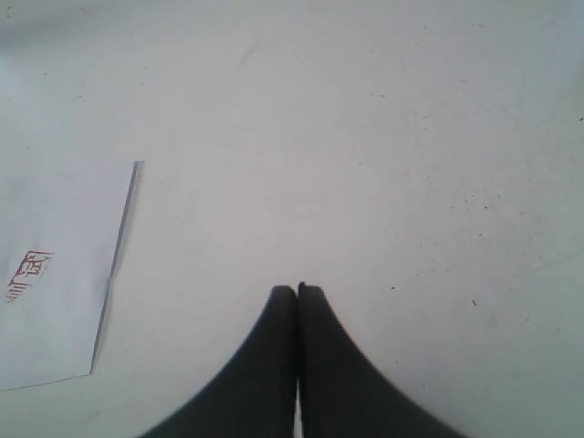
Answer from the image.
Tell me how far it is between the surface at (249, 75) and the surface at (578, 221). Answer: ~0.264 meters
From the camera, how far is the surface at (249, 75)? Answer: ~0.385 meters
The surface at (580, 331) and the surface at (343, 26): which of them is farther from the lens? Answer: the surface at (343, 26)
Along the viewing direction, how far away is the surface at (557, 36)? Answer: ~0.362 meters
